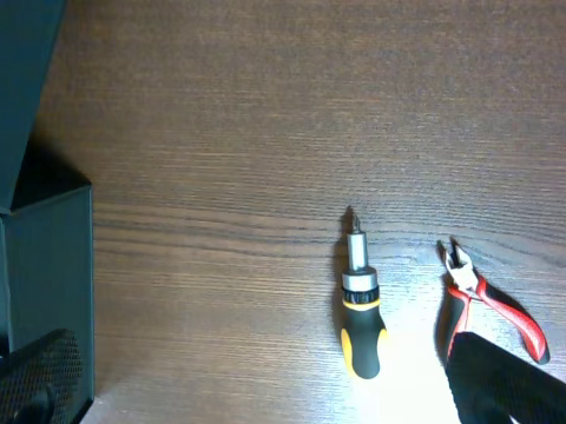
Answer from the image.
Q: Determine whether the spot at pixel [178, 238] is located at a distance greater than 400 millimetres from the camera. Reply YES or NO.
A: NO
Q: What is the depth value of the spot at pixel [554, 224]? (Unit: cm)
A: 25.7 centimetres
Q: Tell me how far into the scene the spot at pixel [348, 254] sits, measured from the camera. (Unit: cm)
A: 25.2 centimetres
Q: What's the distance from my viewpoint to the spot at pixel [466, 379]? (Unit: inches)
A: 3.5 inches
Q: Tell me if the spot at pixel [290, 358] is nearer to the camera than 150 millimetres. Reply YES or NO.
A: NO
